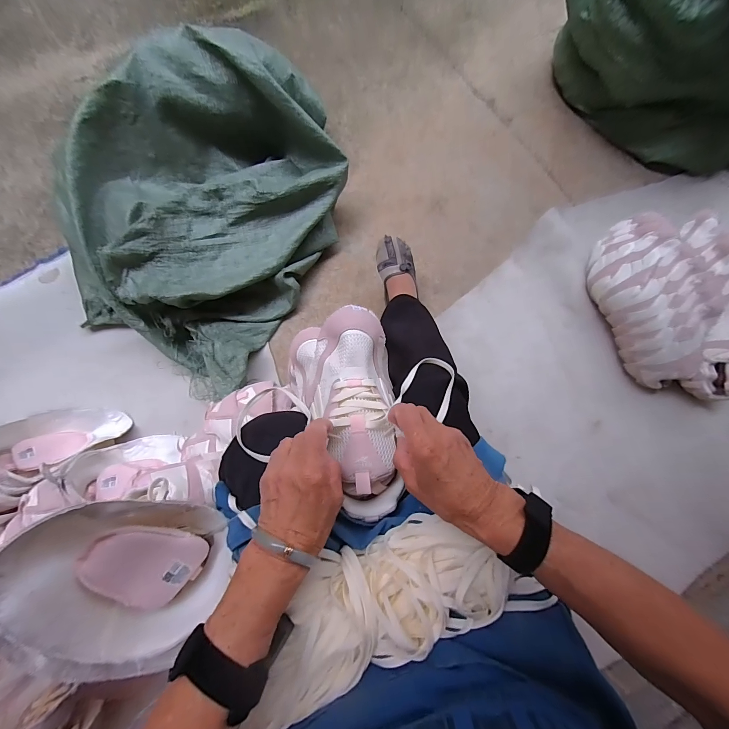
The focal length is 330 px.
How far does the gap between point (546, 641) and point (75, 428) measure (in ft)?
2.976

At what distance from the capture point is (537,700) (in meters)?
0.253

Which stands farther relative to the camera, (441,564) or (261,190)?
(261,190)

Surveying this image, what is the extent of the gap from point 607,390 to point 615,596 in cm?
68.5

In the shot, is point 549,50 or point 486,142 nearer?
point 486,142

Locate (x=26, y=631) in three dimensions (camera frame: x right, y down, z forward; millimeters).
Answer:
(-288, 227, 280)

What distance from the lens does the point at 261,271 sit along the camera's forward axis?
2.510 feet

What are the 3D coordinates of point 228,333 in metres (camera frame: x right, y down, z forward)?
(-0.320, -0.073, 0.775)

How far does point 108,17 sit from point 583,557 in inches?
81.37

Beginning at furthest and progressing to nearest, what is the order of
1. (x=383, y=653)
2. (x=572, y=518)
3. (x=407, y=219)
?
(x=407, y=219) > (x=572, y=518) > (x=383, y=653)

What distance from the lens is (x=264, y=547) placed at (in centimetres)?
27.6

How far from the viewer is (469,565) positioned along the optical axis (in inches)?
12.71

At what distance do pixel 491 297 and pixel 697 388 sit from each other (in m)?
0.472

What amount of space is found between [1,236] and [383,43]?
1.361m

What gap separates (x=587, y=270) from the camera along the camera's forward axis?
837 mm

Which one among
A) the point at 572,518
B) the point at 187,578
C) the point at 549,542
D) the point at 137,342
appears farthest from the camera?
the point at 137,342

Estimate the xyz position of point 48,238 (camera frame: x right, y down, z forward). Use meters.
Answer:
(-0.882, -0.353, 0.919)

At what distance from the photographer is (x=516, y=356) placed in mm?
809

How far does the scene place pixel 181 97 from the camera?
2.234 feet

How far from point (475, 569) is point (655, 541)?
69.5 centimetres

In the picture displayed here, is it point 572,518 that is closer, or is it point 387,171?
point 572,518

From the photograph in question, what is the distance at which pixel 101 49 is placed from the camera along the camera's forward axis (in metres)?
1.154

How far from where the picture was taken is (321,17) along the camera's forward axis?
119.7 cm
